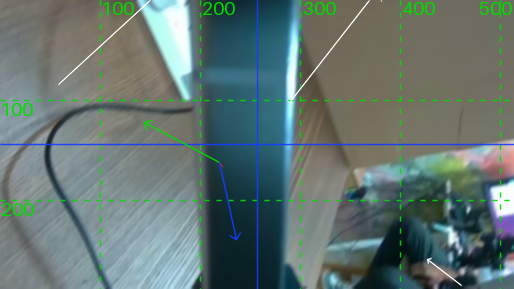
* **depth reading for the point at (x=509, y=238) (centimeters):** 203
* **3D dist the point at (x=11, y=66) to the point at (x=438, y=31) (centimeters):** 66
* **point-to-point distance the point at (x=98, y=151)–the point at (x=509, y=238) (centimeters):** 210
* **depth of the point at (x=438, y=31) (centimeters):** 76
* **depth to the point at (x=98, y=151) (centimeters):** 38
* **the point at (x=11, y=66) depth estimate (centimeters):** 32
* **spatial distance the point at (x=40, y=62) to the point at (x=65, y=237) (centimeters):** 13
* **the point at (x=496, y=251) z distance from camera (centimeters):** 197
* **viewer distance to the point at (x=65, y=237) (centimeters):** 34
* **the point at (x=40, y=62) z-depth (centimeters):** 34
